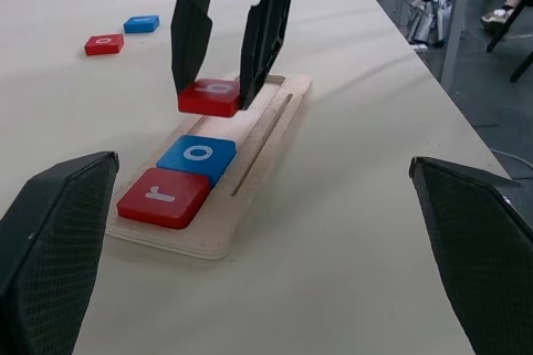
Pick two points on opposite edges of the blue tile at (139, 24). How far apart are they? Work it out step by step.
Actual size: about 3.8 cm
Edge pixels: (123, 24), (159, 24)
Size in the image = 159 - 123 = 36 px
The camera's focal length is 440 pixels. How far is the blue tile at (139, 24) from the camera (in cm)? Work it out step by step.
Distance from the camera = focal length * actual size / size in the image = 440 * 3.8 / 36 = 46.4 cm
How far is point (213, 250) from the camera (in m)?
0.179
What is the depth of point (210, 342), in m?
0.145
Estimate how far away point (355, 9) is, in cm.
48.1
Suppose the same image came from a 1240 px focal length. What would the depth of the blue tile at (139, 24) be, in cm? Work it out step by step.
Distance from the camera = focal length * actual size / size in the image = 1240 * 3.8 / 36 = 130.9 cm
